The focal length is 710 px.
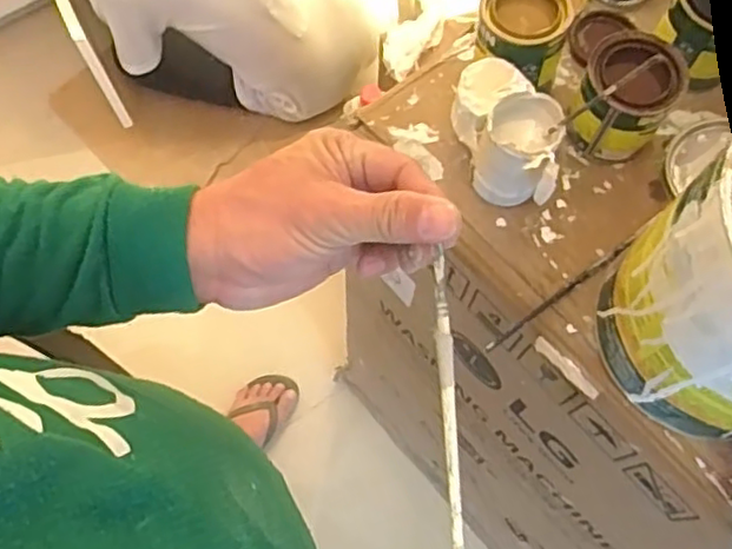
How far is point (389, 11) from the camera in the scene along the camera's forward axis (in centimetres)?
140.3

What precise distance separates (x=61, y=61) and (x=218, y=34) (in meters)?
0.49

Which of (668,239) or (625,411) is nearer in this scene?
(668,239)

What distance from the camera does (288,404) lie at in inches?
53.00

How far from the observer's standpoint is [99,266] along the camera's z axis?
1.106 feet

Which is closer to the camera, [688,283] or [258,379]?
[688,283]

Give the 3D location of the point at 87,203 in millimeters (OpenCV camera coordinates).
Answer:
(-133, -34, 340)

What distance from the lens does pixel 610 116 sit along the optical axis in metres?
0.53

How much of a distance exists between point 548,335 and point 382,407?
80.0 cm

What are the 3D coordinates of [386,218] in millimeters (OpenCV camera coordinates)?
(9, -25, 325)

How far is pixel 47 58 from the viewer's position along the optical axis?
5.242 ft

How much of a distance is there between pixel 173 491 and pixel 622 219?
424 millimetres

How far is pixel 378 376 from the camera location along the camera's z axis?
122.3 centimetres

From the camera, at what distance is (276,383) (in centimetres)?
136.8

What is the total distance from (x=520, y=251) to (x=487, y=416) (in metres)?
0.33

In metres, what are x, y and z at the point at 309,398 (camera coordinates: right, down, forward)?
(-0.108, 0.236, 1.357)

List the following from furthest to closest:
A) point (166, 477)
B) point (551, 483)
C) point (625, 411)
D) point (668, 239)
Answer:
1. point (551, 483)
2. point (625, 411)
3. point (668, 239)
4. point (166, 477)

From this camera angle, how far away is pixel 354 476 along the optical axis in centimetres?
134.4

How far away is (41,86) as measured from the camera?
63.37 inches

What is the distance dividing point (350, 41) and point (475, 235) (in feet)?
3.03

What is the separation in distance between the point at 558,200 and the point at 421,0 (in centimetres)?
121.1

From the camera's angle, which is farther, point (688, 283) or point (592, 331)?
point (592, 331)

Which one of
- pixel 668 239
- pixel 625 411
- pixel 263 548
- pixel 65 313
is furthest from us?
pixel 625 411
